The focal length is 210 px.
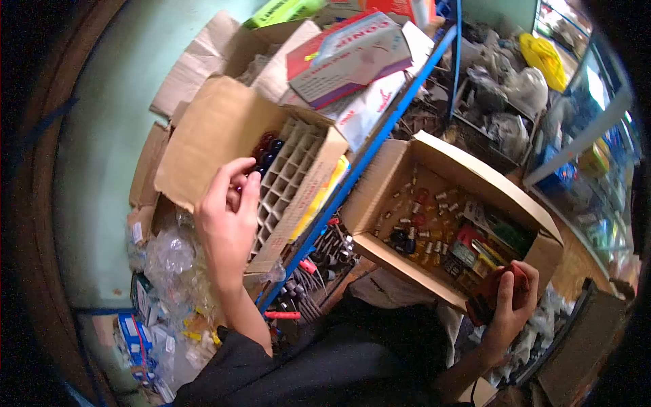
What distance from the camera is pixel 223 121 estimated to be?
309 mm

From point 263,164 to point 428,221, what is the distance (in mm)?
327

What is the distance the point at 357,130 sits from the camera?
32.3cm

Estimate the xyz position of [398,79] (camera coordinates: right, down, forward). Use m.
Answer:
(0.130, -0.241, 0.322)

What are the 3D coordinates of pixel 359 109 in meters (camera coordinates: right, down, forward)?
(0.045, -0.149, 0.289)

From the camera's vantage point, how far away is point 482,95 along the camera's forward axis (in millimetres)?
695

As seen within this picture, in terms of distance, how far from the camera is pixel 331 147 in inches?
10.84

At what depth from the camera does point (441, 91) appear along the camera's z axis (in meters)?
0.91

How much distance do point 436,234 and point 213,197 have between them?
0.39m

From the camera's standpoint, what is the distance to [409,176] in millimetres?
402

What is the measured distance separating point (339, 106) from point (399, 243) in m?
0.28

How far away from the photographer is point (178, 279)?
1.264 feet

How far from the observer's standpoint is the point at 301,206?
0.966 ft

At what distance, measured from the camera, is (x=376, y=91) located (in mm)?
285

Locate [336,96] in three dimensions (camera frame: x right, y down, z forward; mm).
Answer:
(10, -169, 285)

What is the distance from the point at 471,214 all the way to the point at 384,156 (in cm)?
19.5
